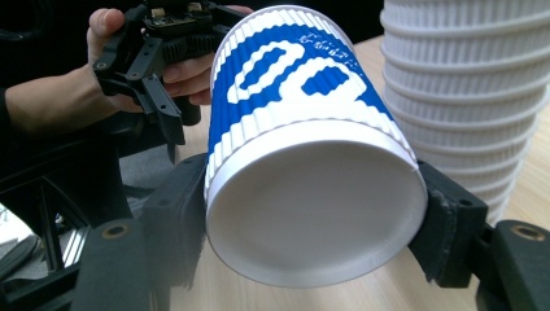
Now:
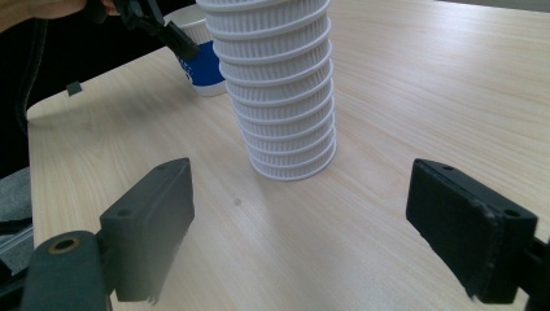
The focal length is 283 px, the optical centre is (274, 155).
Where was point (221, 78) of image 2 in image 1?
hidden
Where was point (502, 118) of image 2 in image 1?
out of view
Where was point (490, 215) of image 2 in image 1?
on the gripper
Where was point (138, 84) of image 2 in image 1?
hidden
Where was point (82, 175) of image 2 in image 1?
hidden
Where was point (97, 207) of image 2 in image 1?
hidden
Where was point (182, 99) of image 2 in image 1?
hidden
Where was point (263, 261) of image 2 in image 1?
out of view
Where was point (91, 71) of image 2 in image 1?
hidden
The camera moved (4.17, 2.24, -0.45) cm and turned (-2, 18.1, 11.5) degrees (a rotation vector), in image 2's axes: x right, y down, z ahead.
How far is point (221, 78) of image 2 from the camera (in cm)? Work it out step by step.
In image 1: hidden, so can't triangulate
Estimated depth: about 33.8 cm
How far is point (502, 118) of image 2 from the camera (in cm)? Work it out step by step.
In image 1: out of view, so can't triangulate
Estimated depth: about 23.6 cm
